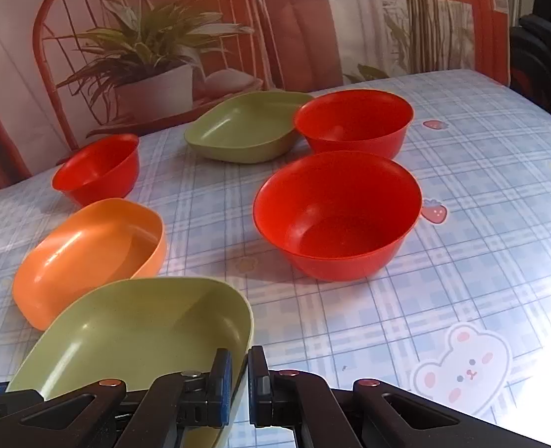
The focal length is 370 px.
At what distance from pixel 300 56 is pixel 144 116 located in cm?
30.5

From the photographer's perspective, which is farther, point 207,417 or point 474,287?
point 474,287

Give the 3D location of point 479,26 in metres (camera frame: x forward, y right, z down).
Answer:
(0.578, 0.411, -0.402)

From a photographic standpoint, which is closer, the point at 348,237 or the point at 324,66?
the point at 348,237

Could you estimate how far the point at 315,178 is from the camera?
0.302 meters

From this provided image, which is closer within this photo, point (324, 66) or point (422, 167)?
point (422, 167)

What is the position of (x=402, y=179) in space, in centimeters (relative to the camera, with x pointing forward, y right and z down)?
(26.6, 9.5, -3.5)

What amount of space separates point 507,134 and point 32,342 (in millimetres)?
550

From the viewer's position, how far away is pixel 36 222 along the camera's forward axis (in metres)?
0.427

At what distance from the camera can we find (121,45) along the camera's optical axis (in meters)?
0.547

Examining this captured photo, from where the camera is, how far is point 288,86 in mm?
666

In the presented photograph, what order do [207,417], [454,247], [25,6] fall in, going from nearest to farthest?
[207,417] < [454,247] < [25,6]

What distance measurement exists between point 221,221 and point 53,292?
0.581 ft

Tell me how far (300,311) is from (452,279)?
114 mm

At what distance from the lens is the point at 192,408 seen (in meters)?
0.083

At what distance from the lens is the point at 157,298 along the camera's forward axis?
7.81 inches

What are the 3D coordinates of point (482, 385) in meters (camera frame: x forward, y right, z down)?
(0.182, 0.128, 0.092)

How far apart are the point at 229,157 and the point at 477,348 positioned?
0.996 feet

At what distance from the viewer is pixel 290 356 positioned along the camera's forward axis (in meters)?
0.225

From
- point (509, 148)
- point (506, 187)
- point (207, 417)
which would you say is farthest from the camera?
point (509, 148)

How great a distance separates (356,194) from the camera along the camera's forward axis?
0.981ft

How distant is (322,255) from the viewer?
0.281 meters

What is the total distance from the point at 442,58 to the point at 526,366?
637mm
